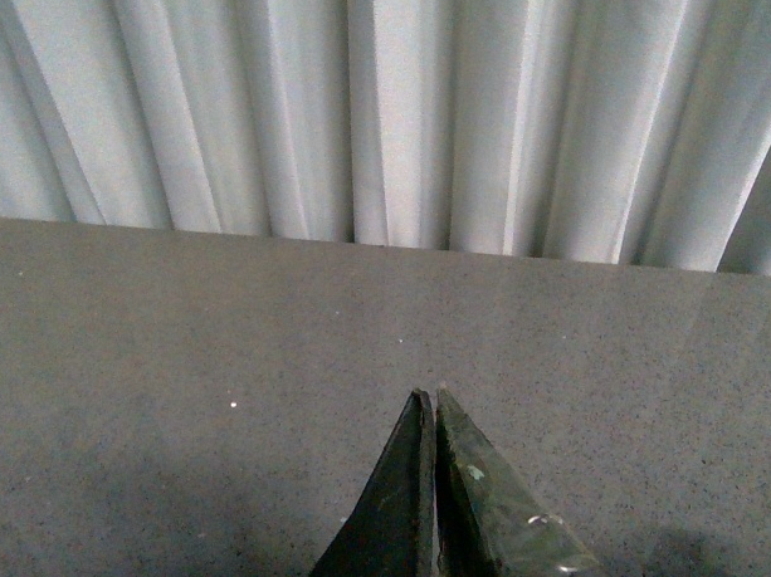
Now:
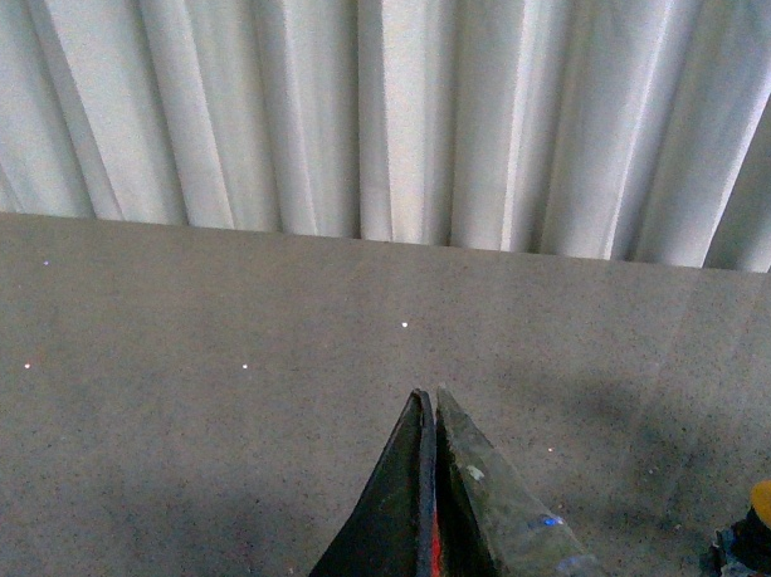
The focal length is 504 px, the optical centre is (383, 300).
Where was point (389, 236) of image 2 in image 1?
[384, 240]
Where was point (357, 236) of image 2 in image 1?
[351, 241]
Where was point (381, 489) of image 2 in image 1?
on the gripper
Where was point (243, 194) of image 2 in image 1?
[229, 196]
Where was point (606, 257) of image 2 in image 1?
[614, 261]
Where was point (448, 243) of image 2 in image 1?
[447, 247]
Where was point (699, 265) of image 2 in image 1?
[713, 270]
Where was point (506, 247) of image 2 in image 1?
[508, 251]
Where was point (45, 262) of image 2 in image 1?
[22, 271]
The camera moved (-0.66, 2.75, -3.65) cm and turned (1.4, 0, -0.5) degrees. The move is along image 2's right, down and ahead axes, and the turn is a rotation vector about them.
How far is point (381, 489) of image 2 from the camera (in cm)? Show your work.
Same point in image 1: it moves with the camera, so can't triangulate
Depth by eye ≈ 7.0 cm
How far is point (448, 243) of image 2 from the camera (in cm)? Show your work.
Same point in image 1: (447, 247)
Lens distortion: small
Corrected for the turn = (447, 247) rotated by (-1.4, 0, 0.5) degrees = (447, 260)
Disparity in y = 260 - 243 = 17 px
Pixels from centre = 260 - 300 = -40 px
Depth = (focal length · move down - pixels from centre · move ahead) / disparity = (504 · 2.75 - (-40) · (-3.65)) / 17 = (1386 - 146) / 17 = 1240 / 17 = 72.9 cm
